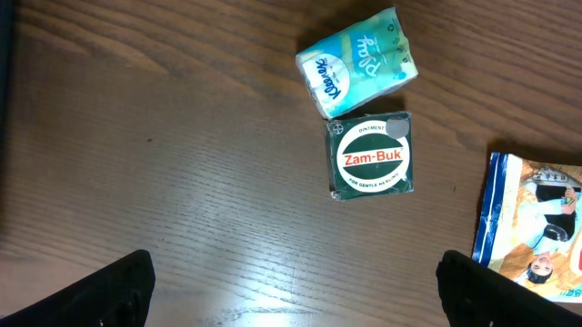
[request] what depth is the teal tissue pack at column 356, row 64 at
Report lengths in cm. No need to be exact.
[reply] About 20 centimetres.
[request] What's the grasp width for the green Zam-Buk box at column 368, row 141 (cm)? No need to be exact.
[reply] The green Zam-Buk box at column 368, row 141: about 6 centimetres.
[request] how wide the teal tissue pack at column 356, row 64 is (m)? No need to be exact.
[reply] 0.05 metres wide.
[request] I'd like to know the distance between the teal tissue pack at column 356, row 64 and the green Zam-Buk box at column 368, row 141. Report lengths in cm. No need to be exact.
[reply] I get 6 centimetres.
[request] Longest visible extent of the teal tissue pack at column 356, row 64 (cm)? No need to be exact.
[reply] My estimate is 8 centimetres.
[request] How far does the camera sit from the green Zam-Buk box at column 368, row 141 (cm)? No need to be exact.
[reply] Somewhere near 22 centimetres.
